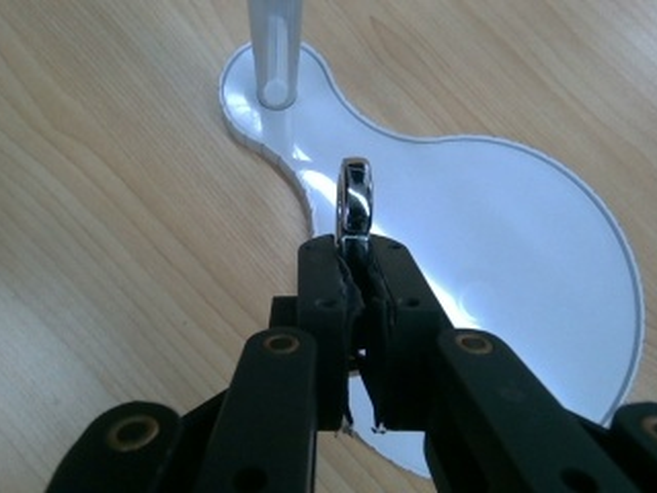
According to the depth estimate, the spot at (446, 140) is 230 millimeters from the camera.
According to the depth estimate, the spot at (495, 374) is 65 millimeters from the camera.
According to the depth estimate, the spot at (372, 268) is 96 millimeters from the camera.
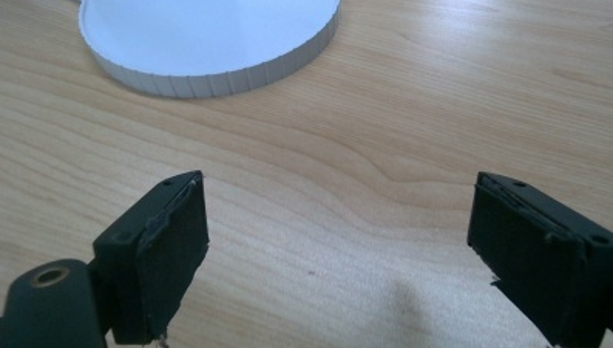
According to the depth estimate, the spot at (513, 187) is 80 millimeters from the camera.
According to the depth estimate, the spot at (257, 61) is 181 millimeters from the camera.
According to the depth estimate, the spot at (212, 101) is 185 millimeters from the camera.
